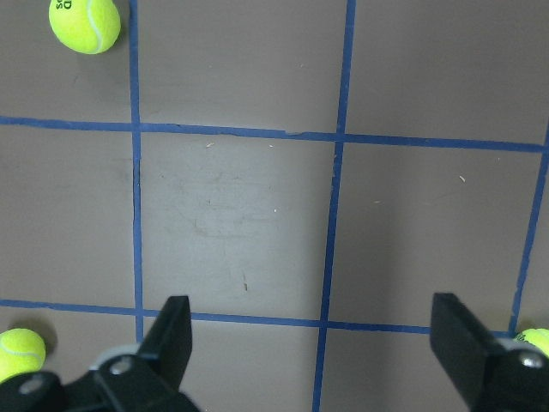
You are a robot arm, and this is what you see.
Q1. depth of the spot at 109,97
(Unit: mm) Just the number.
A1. 464

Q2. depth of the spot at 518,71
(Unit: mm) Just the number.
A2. 446

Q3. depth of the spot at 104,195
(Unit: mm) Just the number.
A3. 489

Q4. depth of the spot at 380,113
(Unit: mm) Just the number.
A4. 459

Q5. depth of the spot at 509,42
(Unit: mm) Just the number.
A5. 440

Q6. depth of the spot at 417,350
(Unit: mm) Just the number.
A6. 521

